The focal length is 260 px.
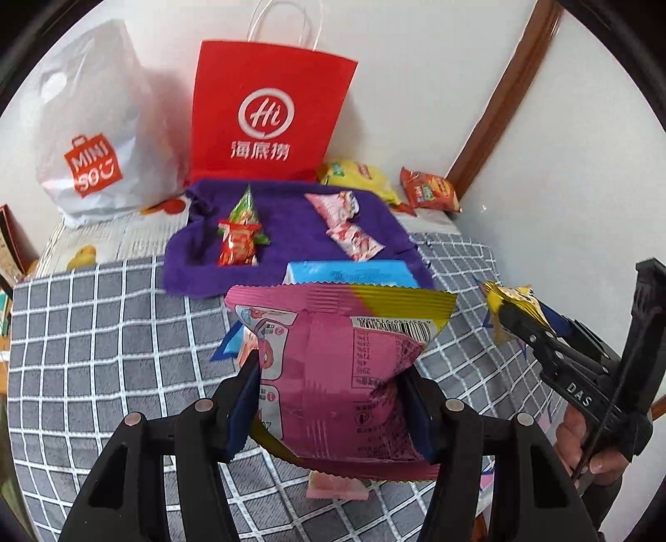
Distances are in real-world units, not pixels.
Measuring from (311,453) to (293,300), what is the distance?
0.06 meters

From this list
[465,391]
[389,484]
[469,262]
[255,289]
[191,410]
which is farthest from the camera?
[469,262]

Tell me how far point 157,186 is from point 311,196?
0.26 metres

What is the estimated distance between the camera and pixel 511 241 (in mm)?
549

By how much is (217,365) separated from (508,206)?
732 mm

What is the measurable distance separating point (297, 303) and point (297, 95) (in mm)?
348

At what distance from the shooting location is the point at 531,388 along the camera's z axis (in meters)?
0.32

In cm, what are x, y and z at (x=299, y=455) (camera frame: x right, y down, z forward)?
(-1.1, 6.4, 8.4)

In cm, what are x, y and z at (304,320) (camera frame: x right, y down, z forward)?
(-0.9, 1.2, 9.9)

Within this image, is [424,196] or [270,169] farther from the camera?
[424,196]

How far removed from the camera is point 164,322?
0.24 m

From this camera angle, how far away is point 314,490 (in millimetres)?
173

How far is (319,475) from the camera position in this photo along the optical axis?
17.6 centimetres

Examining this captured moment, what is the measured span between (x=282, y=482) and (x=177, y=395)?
126 millimetres

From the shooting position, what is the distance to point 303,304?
0.348 feet

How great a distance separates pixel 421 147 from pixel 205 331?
63.9cm

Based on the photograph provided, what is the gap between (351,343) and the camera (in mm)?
92

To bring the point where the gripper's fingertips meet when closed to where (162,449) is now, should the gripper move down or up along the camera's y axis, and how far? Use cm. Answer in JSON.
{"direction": "down", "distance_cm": 1.7}

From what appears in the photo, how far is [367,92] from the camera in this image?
16.04 inches

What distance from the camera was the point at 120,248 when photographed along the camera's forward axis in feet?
0.89

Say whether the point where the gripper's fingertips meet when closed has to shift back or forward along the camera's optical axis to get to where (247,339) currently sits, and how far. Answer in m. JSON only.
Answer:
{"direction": "forward", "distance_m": 0.112}

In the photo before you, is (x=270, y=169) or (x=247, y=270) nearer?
(x=247, y=270)

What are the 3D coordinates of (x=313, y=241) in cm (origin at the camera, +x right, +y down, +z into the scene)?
(-2.2, -7.2, 37.8)

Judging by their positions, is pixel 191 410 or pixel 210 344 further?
pixel 210 344

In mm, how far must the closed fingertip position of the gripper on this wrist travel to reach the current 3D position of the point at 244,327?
146

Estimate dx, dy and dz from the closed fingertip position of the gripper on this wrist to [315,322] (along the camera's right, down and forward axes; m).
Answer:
(-0.005, -0.022, -0.032)

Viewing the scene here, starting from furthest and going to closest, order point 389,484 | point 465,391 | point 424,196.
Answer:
1. point 424,196
2. point 465,391
3. point 389,484
